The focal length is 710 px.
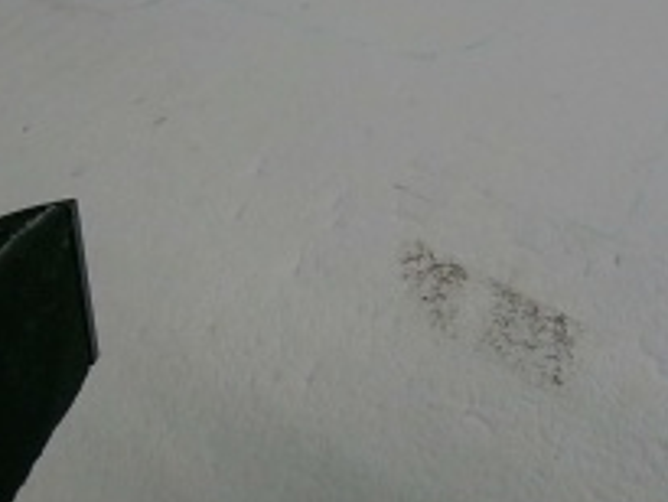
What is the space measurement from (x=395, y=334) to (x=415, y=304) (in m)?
0.010

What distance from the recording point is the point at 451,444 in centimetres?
15.8

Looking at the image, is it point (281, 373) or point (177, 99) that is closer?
point (281, 373)

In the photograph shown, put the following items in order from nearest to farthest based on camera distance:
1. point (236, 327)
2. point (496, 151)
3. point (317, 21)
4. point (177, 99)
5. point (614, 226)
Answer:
1. point (236, 327)
2. point (614, 226)
3. point (496, 151)
4. point (177, 99)
5. point (317, 21)

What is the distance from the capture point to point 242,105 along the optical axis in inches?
9.41

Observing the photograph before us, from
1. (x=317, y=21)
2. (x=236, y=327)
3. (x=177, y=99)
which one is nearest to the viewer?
(x=236, y=327)

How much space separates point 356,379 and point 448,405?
22 mm

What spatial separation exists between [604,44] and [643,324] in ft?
0.433

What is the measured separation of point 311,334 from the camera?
0.584ft

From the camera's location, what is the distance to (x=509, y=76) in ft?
0.816

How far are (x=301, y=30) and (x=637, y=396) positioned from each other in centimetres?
18.0

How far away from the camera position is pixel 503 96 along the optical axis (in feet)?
0.790

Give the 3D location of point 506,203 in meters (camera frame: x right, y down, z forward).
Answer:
(0.051, -0.014, 0.207)

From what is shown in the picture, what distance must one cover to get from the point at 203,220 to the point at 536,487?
0.112 meters

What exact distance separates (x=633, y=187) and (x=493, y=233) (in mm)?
49

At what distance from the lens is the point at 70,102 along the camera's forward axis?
24.2 cm

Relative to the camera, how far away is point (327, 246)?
7.75 inches

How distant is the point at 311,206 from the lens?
0.207 meters

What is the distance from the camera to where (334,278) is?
0.189m

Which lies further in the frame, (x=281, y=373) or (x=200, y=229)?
(x=200, y=229)

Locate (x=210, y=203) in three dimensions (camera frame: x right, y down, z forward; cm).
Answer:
(-3.6, -1.4, 20.8)

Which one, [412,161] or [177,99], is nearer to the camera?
[412,161]

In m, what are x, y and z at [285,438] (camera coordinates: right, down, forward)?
(-0.011, 0.041, 0.160)
